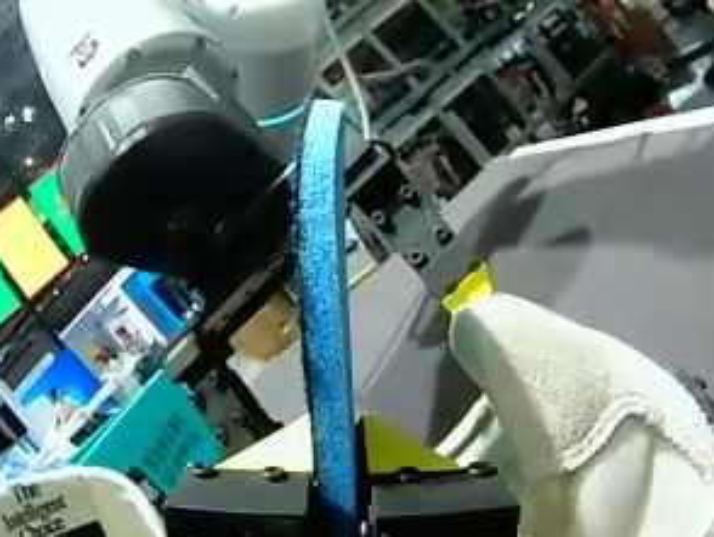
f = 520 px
Query: how far the surface at x=35, y=139 from the surface at x=681, y=6
Use m. Just the number.
Result: 6.98
Query: At what distance from the camera does the surface at x=576, y=458 appear? Use m. Just the number.
Result: 0.09
Query: Is the surface at x=472, y=397 more distant from the camera than 0.5m? Reply YES or NO.
Result: NO
Query: What depth does the camera see the surface at x=35, y=139 at? Use m. Just the number.
Result: 5.30
Query: In this picture, how far from the camera is the surface at x=586, y=3? Use m. Just the number.
Result: 2.25
